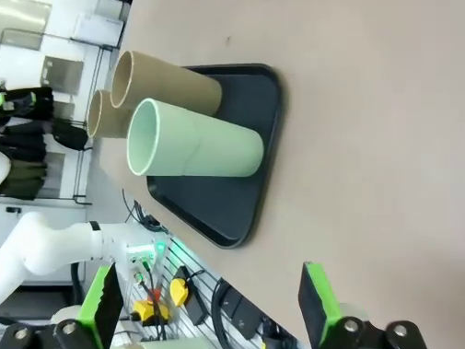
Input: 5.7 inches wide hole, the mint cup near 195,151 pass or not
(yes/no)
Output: Yes
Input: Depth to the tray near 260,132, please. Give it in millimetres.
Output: It's 441 millimetres away.
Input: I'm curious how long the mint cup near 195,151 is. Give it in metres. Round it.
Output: 0.17 metres end to end.
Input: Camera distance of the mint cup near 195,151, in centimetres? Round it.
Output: Somewhere near 37 centimetres.
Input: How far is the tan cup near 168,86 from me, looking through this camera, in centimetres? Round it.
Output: 46 centimetres or so.
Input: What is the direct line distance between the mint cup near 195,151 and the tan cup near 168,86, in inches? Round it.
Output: Just about 6 inches.
